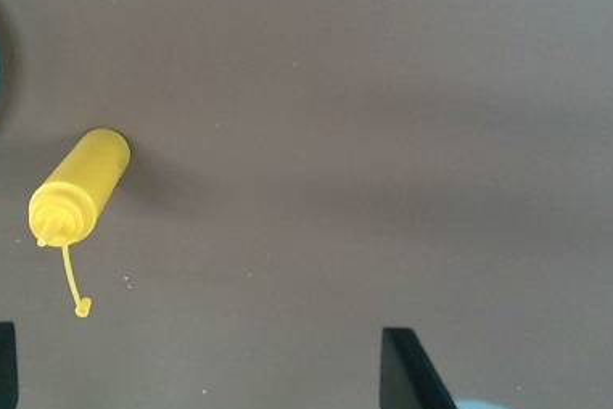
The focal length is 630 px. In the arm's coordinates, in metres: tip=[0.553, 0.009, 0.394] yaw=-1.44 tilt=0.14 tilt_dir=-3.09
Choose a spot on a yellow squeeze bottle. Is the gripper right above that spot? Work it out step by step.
Yellow squeeze bottle: pixel (68, 203)
Where the gripper would land: (232, 69)
Gap right in the image ≈ -0.109 m
Gap up in the image ≈ -0.063 m
Image right, in the arm's axes = (cos(yaw), sin(yaw)) = (cos(-1.44), sin(-1.44)) = (0.130, -0.991)
Image up, in the arm's axes = (-sin(yaw), cos(yaw)) = (0.991, 0.130)
Move = gap right * image right + gap up * image up = -0.109 * (0.130, -0.991) + (-0.063) * (0.991, 0.130) = (-0.077, 0.100) m
Target = tip + move = (0.553, 0.009) + (-0.077, 0.100) = (0.476, 0.109) m
Length of the move = sqrt((-0.077)^2 + 0.100^2) = 0.126 m
Lined up (within 0.02 m)? 0.126 >= 0.02, so no
